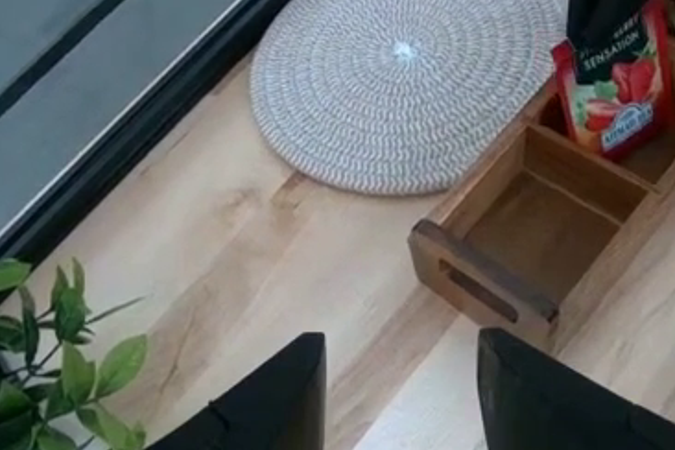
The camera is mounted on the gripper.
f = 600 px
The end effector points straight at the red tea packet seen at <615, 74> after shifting 114 millimeters to the right and 40 millimeters up.
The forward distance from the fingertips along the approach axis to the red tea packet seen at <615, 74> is 196 millimeters.
